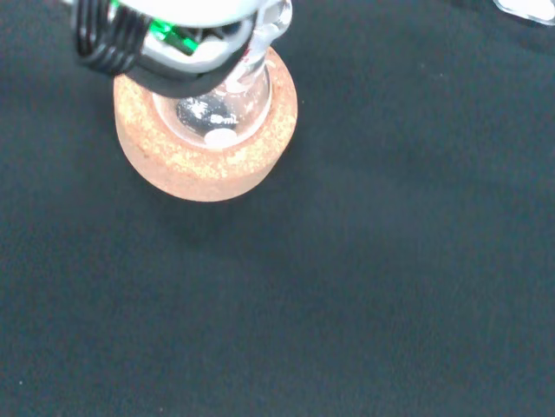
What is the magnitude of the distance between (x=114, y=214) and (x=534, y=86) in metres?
0.251

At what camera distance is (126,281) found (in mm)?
223

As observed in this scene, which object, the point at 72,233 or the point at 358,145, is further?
the point at 358,145

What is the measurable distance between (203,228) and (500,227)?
6.18 inches

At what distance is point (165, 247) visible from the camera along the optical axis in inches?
9.11

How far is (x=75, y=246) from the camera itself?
0.728ft

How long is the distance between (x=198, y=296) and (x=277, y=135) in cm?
7.8

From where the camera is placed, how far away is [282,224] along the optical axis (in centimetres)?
24.9

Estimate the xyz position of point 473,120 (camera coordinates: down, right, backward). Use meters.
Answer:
(-0.050, 0.108, -0.297)

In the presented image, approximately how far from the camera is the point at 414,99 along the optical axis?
0.291 m

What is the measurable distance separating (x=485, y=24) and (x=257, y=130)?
181 mm

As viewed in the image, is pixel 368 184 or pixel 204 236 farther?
pixel 368 184

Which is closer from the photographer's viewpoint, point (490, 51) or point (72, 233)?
point (72, 233)

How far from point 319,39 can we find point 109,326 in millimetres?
179

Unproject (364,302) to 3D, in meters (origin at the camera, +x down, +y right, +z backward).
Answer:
(0.044, 0.040, -0.249)

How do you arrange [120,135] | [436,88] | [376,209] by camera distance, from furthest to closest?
[436,88]
[376,209]
[120,135]

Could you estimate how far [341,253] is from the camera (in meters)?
0.253

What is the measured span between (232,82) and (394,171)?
10.9cm

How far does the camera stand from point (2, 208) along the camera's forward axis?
0.219 m

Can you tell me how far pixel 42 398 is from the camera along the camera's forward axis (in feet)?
0.666

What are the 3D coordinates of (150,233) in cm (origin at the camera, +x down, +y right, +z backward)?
(1.0, -5.7, -23.2)

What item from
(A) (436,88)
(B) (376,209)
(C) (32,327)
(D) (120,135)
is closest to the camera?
(C) (32,327)

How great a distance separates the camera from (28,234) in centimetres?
21.8
